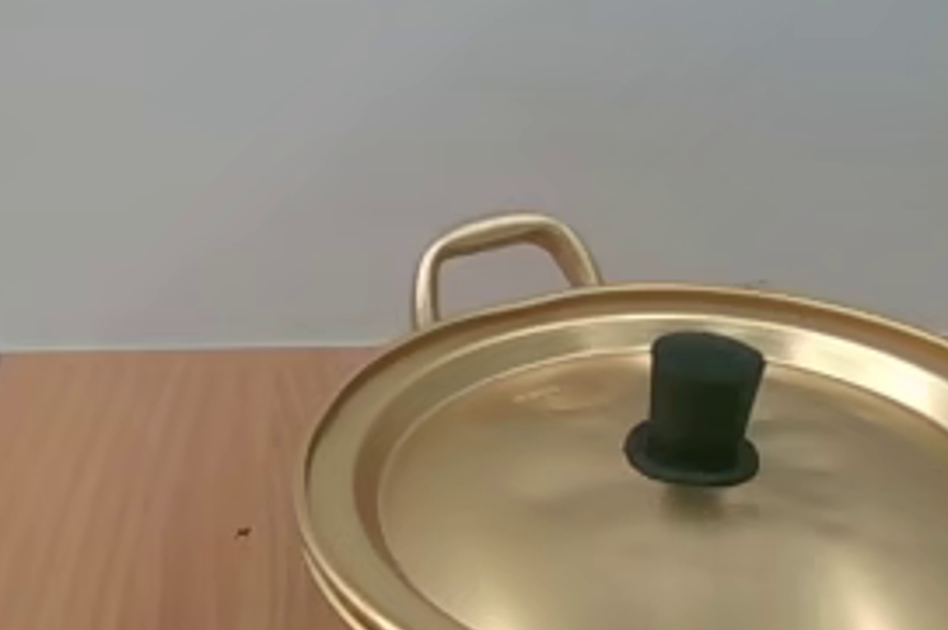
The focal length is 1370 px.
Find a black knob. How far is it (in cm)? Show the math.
Position in the image: (704, 376)
Endpoints: (690, 485), (701, 335)
Apparent span = √((701 - 690)² + (485 - 335)²) = 150 px
Physical span ≈ 3.1 cm
Depth = focal length × physical span / apparent span = 1370 × 3.1 / 150 = 28.3 cm
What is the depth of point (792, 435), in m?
0.295
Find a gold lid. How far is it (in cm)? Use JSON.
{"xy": [932, 544], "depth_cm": 26.2}
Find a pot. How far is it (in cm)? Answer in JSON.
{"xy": [722, 575], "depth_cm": 25.4}
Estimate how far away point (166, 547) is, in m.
0.392
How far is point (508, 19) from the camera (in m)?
0.438
